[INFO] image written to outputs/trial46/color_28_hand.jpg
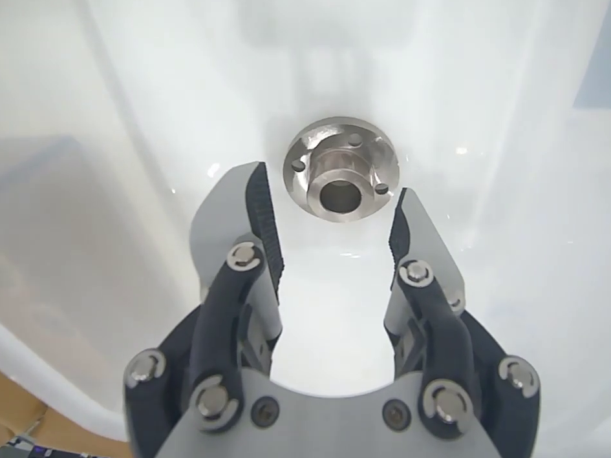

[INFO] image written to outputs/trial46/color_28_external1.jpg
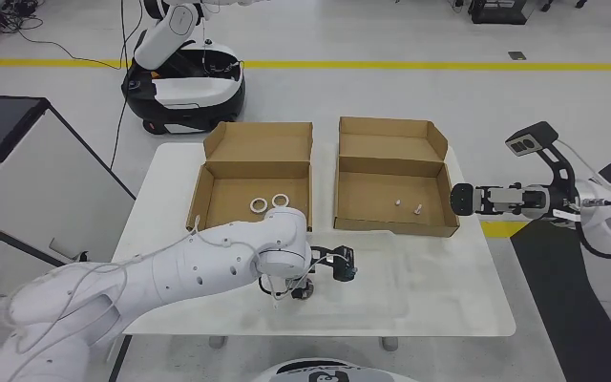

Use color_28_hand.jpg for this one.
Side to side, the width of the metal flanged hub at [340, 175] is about 2.1in.
